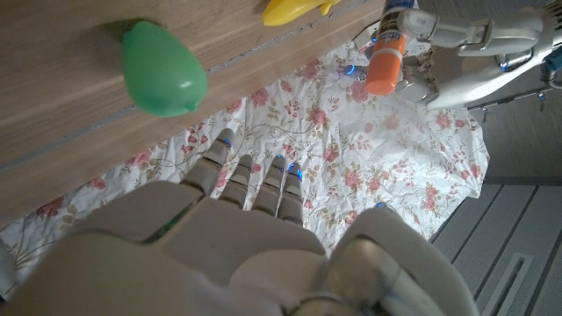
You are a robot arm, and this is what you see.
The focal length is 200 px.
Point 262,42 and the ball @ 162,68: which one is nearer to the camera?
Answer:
The ball @ 162,68 is closest.
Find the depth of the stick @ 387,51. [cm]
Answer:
That's 18 cm.
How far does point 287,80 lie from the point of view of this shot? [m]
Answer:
0.67 m.
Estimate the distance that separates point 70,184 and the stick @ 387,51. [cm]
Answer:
About 61 cm.
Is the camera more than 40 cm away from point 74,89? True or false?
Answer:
false
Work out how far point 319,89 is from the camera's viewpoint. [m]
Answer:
That's 0.69 m.
